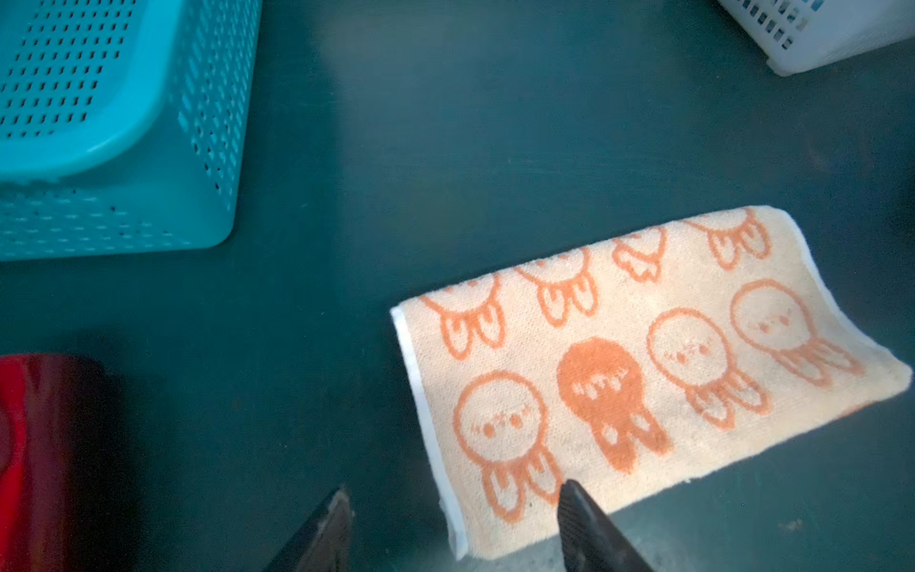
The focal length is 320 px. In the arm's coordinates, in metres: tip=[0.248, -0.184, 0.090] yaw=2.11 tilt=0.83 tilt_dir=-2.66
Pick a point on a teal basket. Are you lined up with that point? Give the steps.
Teal basket: at (125, 80)
Where the gripper would land if lowered vertically: (439, 473)
Gap right in the image: about -0.111 m
Gap up in the image: about 0.124 m
Image right, in the arm's axes = (cos(yaw), sin(yaw)) = (cos(2.11), sin(2.11)) = (-0.513, 0.858)
Image up, in the arm's axes = (-sin(yaw), cos(yaw)) = (-0.858, -0.513)
Move = gap right * image right + gap up * image up = -0.111 * (-0.513, 0.858) + 0.124 * (-0.858, -0.513) = (-0.049, -0.159) m
Target = tip + move = (0.248, -0.184) + (-0.049, -0.159) = (0.199, -0.343) m
Length of the move = sqrt((-0.049)^2 + (-0.159)^2) = 0.166 m
Lined up (within 0.02 m)? 0.166 >= 0.02, so no
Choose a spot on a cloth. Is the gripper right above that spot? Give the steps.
Cloth: at (621, 364)
Where the gripper would land if lowered vertically: (439, 473)
Gap right in the image: about 0.106 m
Gap up in the image: about 0.053 m
Image right, in the arm's axes = (cos(yaw), sin(yaw)) = (cos(2.11), sin(2.11)) = (-0.513, 0.858)
Image up, in the arm's axes = (-sin(yaw), cos(yaw)) = (-0.858, -0.513)
Move = gap right * image right + gap up * image up = 0.106 * (-0.513, 0.858) + 0.053 * (-0.858, -0.513) = (-0.100, 0.064) m
Target = tip + move = (0.248, -0.184) + (-0.100, 0.064) = (0.148, -0.120) m
Length of the move = sqrt((-0.100)^2 + 0.064^2) = 0.119 m
Lined up (within 0.02 m)? 0.119 >= 0.02, so no
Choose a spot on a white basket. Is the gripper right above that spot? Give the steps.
White basket: at (808, 34)
Where the gripper would land if lowered vertically: (439, 473)
Gap right in the image: about 0.277 m
Gap up in the image: about 0.283 m
Image right, in the arm's axes = (cos(yaw), sin(yaw)) = (cos(2.11), sin(2.11)) = (-0.513, 0.858)
Image up, in the arm's axes = (-sin(yaw), cos(yaw)) = (-0.858, -0.513)
Move = gap right * image right + gap up * image up = 0.277 * (-0.513, 0.858) + 0.283 * (-0.858, -0.513) = (-0.385, 0.092) m
Target = tip + move = (0.248, -0.184) + (-0.385, 0.092) = (-0.137, -0.092) m
Length of the move = sqrt((-0.385)^2 + 0.092^2) = 0.396 m
Lined up (within 0.02 m)? 0.396 >= 0.02, so no
